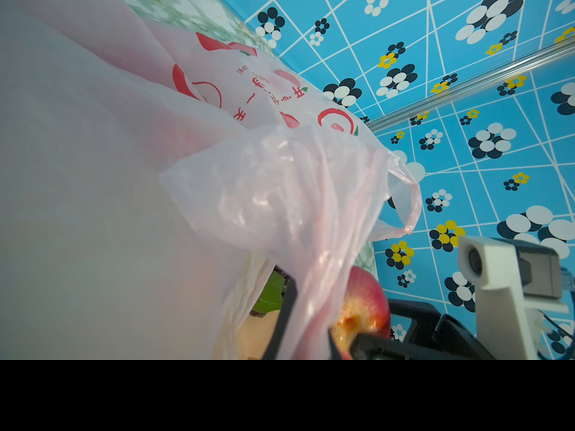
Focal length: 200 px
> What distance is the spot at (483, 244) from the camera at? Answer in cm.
14.8
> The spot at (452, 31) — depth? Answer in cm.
54.4
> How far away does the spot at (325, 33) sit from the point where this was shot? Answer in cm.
53.2
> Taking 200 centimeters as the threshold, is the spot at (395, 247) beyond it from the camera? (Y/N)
N
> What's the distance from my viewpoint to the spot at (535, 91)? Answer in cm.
60.2
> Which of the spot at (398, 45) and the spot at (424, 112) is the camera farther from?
spot at (424, 112)
